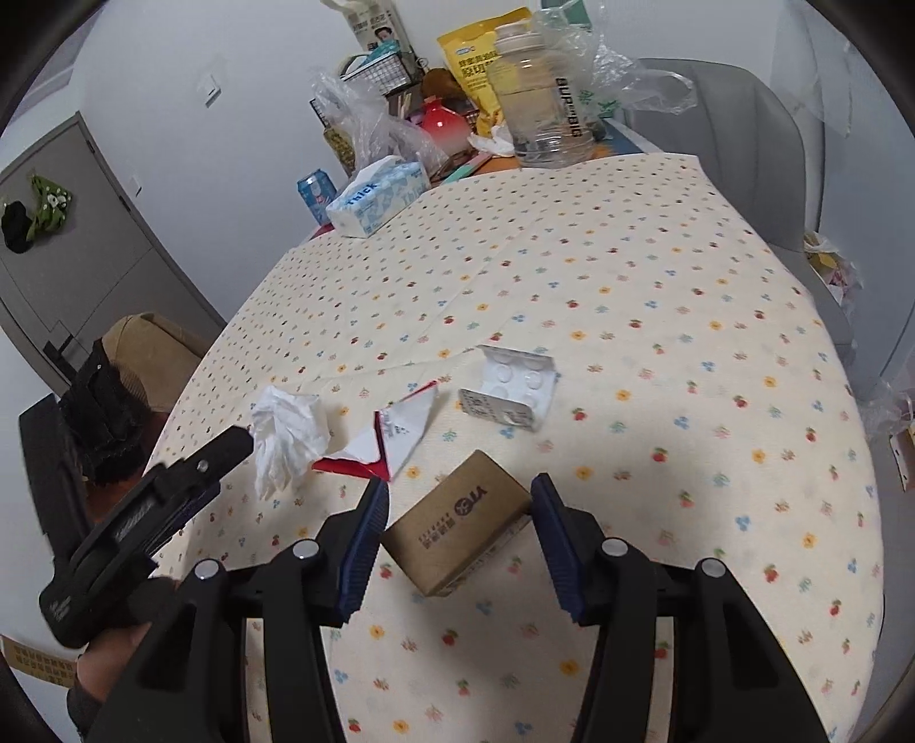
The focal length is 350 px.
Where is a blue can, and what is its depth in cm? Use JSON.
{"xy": [315, 189], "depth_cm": 54.0}
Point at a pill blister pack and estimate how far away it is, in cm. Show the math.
Position in the image: (519, 380)
Edge pixels: (499, 423), (515, 349)
Span in the image = √((515 − 499)² + (423 − 349)²) = 76 px
Actual span ≈ 3.9 cm
Distance from the camera = focal length × actual span ÷ span in the image = 350 × 3.9 ÷ 76 = 18.0 cm
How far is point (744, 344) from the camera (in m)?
0.152
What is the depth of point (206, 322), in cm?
146.5
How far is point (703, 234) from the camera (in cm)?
22.0
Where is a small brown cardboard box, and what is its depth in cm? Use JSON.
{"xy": [468, 517], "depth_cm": 10.2}
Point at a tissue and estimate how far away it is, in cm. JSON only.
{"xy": [382, 189], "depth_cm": 42.1}
